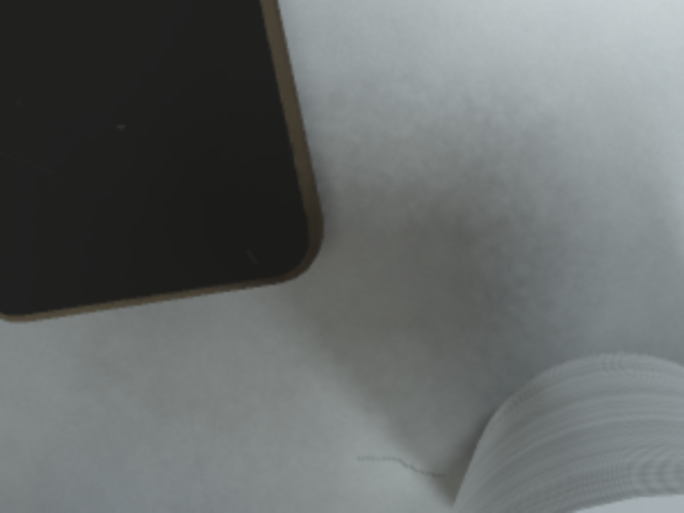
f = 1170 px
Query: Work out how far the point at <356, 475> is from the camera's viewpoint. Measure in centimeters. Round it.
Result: around 25 centimeters
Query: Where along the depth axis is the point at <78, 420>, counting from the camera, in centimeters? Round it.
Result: around 25 centimeters
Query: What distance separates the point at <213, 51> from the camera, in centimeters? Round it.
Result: around 22 centimeters
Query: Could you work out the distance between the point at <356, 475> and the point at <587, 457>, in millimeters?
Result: around 85 millimeters
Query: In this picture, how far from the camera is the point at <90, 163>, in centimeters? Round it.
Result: around 23 centimeters
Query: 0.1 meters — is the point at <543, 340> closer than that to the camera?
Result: no
